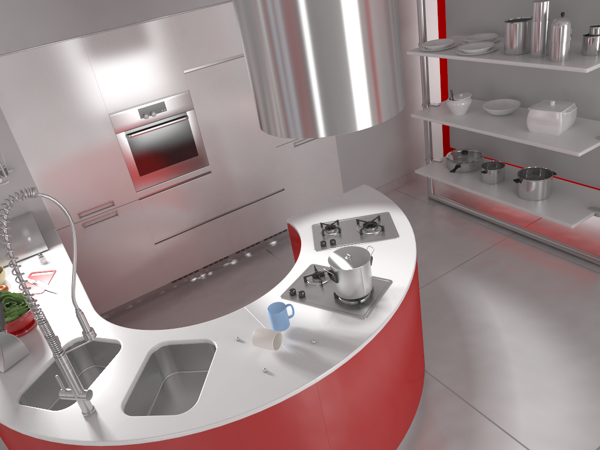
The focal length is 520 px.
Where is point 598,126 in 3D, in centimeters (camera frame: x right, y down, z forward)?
(198, -65, 345)

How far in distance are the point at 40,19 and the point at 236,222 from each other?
6.63 feet

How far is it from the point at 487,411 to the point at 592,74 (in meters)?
2.34

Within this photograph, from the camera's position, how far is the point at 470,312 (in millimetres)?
3448

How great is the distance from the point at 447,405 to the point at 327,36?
205cm

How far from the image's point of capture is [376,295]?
234cm

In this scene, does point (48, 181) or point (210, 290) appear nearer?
point (48, 181)

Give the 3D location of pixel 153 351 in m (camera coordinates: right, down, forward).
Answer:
(-0.65, 0.56, 2.30)

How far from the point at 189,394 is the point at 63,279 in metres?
1.19

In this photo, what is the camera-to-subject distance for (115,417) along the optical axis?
6.47ft

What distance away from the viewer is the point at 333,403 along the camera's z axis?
6.81 ft

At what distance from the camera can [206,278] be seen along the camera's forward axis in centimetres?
437

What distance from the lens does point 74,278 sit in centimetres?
181

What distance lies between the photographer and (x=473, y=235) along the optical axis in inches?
167

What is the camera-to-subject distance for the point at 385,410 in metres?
2.36

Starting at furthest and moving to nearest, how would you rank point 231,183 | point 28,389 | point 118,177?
point 231,183
point 118,177
point 28,389

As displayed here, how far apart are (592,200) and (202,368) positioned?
114 inches

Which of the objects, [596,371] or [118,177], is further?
[118,177]

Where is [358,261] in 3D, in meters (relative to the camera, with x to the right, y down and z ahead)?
(0.26, 0.16, 2.25)

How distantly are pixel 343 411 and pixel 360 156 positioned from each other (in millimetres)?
3100

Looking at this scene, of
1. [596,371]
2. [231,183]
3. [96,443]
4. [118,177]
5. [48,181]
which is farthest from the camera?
[231,183]

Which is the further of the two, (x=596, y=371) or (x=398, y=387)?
(x=596, y=371)

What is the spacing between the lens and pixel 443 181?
14.1 feet
